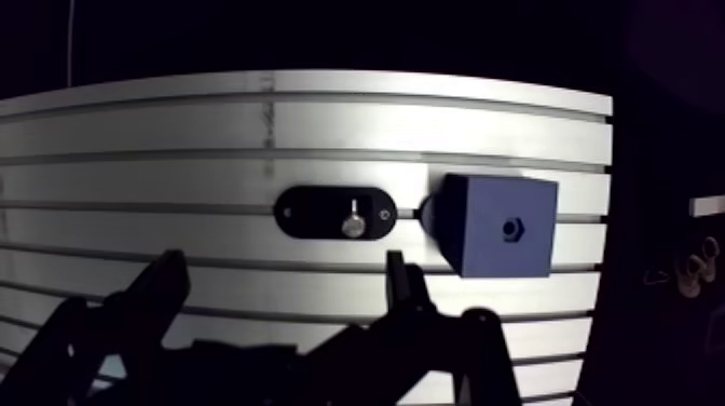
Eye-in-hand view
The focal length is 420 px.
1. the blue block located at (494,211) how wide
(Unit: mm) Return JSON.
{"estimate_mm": 73}
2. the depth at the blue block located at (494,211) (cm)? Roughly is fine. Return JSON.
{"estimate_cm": 29}
